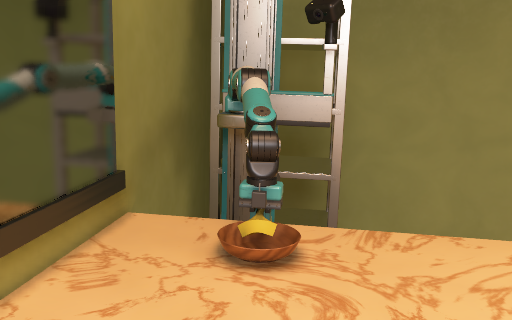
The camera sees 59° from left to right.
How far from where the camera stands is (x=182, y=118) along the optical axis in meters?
1.77

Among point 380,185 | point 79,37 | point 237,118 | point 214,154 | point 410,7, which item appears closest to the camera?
point 79,37

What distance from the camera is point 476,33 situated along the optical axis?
287.1cm

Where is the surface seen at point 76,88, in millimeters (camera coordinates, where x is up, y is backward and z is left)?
(152, -964, 383)

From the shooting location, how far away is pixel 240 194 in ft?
3.32

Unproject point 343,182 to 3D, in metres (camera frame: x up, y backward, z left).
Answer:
(-0.157, -3.165, -0.612)

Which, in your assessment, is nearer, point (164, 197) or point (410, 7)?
point (164, 197)

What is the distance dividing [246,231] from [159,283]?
8.48 inches

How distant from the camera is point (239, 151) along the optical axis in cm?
181.6

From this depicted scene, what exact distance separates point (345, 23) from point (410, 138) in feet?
5.21

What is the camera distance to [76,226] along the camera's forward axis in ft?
3.37

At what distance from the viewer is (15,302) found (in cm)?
78.4

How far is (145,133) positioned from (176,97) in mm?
320

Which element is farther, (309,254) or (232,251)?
(309,254)

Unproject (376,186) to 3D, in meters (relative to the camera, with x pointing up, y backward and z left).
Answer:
(-0.184, -3.136, -0.836)

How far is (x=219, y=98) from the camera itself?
5.879 feet

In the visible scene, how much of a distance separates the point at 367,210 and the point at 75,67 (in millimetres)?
2566

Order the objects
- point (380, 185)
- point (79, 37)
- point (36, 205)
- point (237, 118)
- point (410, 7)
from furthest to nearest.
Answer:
1. point (380, 185)
2. point (410, 7)
3. point (237, 118)
4. point (79, 37)
5. point (36, 205)

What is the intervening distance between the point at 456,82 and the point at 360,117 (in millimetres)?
645

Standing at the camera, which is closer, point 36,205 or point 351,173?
point 36,205

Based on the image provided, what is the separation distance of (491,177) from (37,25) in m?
2.97

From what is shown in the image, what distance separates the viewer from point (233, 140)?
177.6 cm

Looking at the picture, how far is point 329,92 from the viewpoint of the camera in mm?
1658
